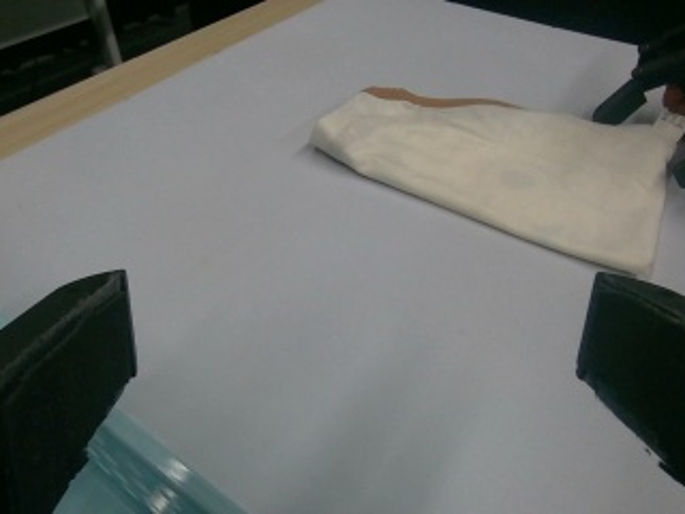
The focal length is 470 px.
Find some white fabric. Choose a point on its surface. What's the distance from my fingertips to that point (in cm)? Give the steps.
Where the fingertips would meet: pixel (354, 288), depth ≈ 11.4 cm
White fabric: pixel (553, 176), depth ≈ 32.5 cm
Ahead = object depth - fingertip depth = 32.5 - 11.4 = 21.1 cm
Right of the fingertips ≈ 15.8 cm
Down from the fingertips ≈ -6.4 cm
Total distance = √(ahead² + right² + down²) = √(21.1² + 15.8² + (-6.4)²) = 27.1 cm
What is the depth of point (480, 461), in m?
0.200
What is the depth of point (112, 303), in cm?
7.8
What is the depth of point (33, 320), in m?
0.068
